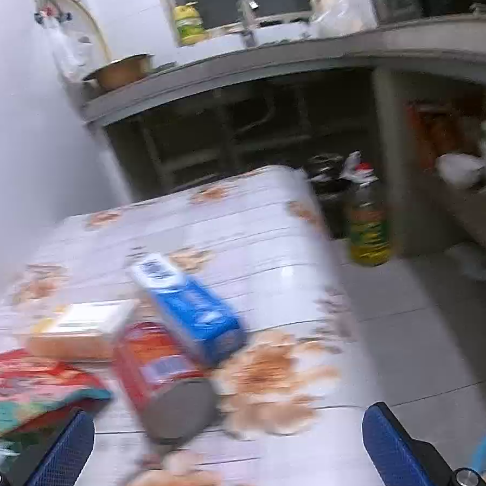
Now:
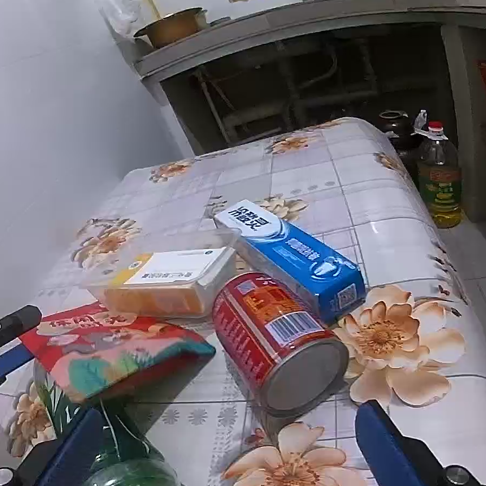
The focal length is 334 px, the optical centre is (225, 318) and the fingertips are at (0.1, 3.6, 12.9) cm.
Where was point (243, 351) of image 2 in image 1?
[132, 390]
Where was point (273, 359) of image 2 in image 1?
[147, 397]
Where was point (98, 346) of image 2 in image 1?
[17, 390]
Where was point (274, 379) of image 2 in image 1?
[152, 414]
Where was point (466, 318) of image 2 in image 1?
[347, 354]
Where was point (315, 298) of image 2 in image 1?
[197, 343]
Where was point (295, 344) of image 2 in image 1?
[165, 384]
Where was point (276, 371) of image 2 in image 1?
[151, 407]
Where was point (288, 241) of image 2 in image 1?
[182, 292]
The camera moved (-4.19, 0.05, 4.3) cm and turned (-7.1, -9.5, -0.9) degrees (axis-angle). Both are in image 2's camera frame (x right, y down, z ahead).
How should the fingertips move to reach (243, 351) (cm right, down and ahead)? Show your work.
Match in image 1: (132, 390)
Lens distortion: too large to triangulate
Depth ≈ 19.9 cm
Right of the camera = (x − centre x) × depth / focal length = (243 − 225) × 19.9 / 334 = 1.1 cm
Down from the camera = (y − centre y) × depth / focal length = (351 − 318) × 19.9 / 334 = 2.0 cm
Offset = (right, down, depth) − fingertips = (1.1, 2.0, 19.9) − (0.1, 3.6, 12.9) = (1.0, -1.6, 7.0) cm
Between the fingers? no
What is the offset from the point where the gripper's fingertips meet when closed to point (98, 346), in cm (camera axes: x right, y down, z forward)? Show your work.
Match in image 1: (17, 390)
Lens distortion: too large to triangulate
Depth ≈ 25.5 cm
Right of the camera ≈ -10.2 cm
Down from the camera ≈ 2.3 cm
Offset = (right, down, depth) − fingertips = (-10.2, 2.3, 25.5) − (0.1, 3.6, 12.9) = (-10.3, -1.3, 12.6) cm
Between the fingers? no
